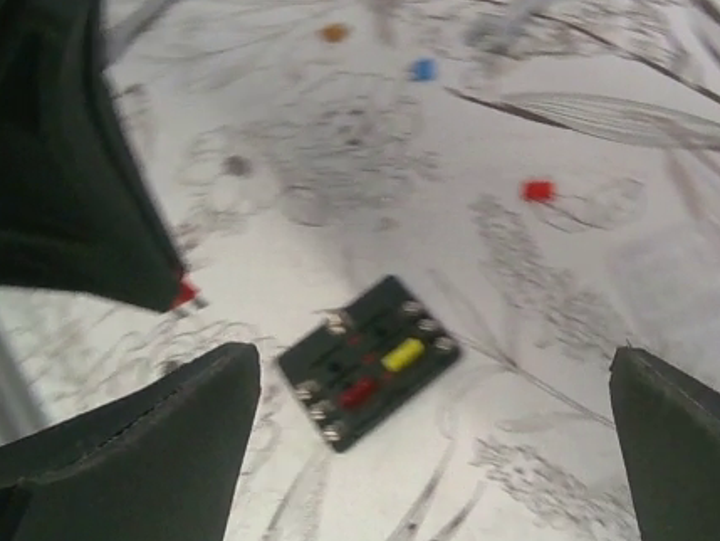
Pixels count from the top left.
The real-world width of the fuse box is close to 8.6 centimetres.
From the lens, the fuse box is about 35.1 centimetres away.
